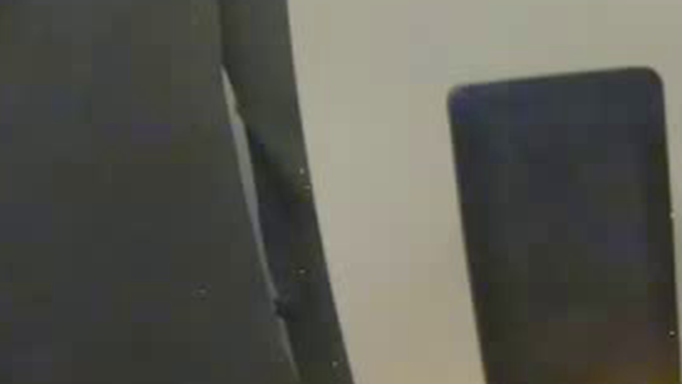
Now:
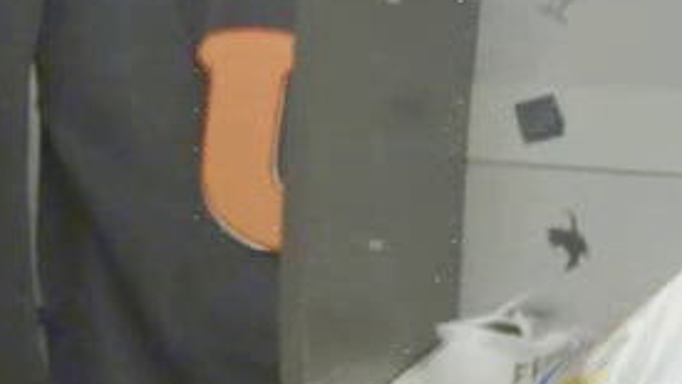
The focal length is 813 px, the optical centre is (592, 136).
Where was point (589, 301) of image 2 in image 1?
out of view
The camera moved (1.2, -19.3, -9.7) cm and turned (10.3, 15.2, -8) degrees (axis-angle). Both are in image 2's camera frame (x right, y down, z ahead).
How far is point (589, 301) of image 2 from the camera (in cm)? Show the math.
In image 1: out of view, so can't triangulate
Estimated depth ≈ 65.0 cm
